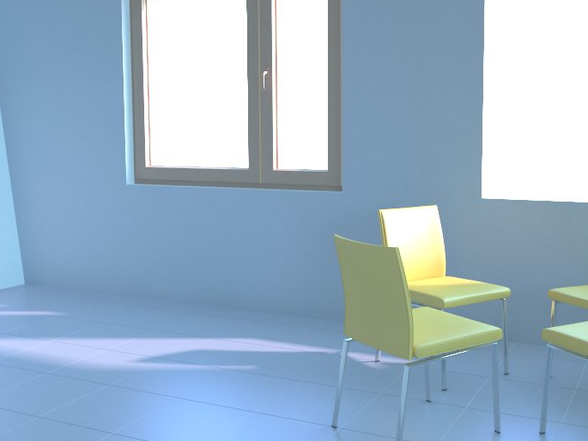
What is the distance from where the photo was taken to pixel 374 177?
4018mm

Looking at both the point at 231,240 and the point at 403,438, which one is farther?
the point at 231,240

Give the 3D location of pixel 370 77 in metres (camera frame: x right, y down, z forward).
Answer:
(0.40, -0.75, 3.96)

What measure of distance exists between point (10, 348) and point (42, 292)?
1274mm

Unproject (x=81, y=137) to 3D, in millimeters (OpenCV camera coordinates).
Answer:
(-1370, -534, 4918)

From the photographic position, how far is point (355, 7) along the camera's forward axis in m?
3.96

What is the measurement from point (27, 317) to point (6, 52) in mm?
1900

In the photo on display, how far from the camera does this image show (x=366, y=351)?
3.66m

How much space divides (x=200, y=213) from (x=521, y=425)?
2.41m

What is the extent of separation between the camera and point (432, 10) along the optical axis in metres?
3.77

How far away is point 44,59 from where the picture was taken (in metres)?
4.99

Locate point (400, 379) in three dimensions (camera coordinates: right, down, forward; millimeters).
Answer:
(453, 677, 3252)

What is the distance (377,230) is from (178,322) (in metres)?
1.21

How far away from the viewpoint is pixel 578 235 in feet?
11.7

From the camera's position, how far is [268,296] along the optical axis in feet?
14.5

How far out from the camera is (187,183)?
467 cm

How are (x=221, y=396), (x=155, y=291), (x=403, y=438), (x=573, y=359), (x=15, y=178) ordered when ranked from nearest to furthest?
1. (x=403, y=438)
2. (x=221, y=396)
3. (x=573, y=359)
4. (x=155, y=291)
5. (x=15, y=178)

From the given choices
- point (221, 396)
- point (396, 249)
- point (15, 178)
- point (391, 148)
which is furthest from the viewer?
point (15, 178)

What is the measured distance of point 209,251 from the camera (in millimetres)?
4559

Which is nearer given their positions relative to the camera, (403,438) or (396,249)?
(396,249)

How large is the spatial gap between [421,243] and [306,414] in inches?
40.8

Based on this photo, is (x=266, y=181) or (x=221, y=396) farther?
(x=266, y=181)

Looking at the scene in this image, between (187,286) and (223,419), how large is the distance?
190 cm
